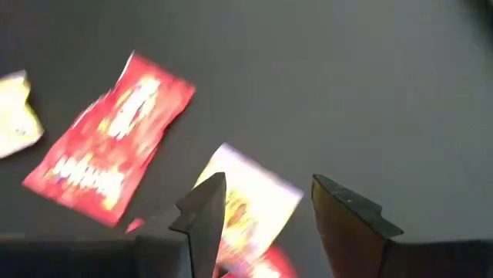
end effector tip to the yellow packet located at (x=21, y=130) distance = 0.229 m.
the red packet located at (x=88, y=174) offset from fingertips along pointing direction = 0.087 m.
